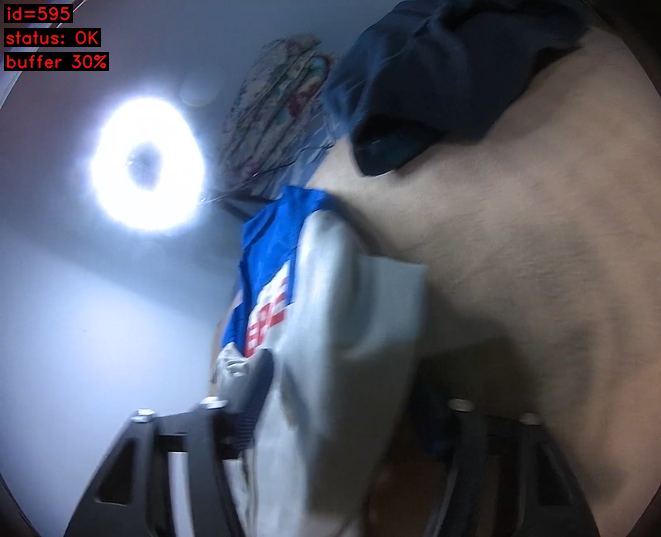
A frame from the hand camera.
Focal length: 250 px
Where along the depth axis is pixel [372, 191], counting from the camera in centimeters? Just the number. 21.9
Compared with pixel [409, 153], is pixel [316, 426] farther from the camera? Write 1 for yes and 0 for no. 0
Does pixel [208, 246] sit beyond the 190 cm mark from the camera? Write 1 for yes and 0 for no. 0
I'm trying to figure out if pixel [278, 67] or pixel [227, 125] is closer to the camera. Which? pixel [278, 67]
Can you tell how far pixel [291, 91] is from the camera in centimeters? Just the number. 70.6
